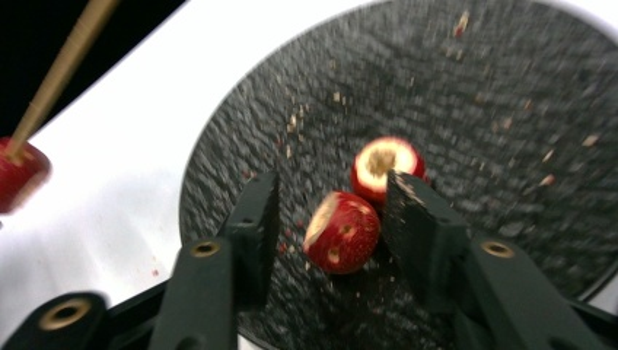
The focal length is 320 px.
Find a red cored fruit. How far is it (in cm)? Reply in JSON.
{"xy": [386, 153], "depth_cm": 11.7}
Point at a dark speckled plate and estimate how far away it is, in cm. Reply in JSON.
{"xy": [496, 96], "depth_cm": 14.1}
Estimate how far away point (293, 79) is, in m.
0.209
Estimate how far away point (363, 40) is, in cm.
19.9
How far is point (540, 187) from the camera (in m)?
0.111
